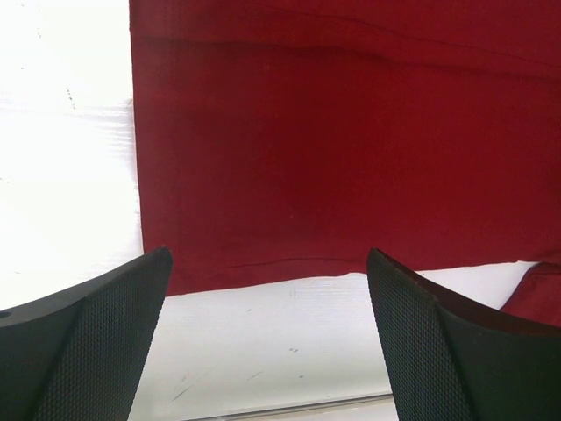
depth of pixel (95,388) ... 8.8 centimetres
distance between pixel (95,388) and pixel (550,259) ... 40.1 centimetres
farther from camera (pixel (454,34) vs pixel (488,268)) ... pixel (488,268)
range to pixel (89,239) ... 22.7 centimetres
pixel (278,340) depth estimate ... 30.9 centimetres
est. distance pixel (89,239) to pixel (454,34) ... 27.3 centimetres
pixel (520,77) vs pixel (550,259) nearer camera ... pixel (520,77)
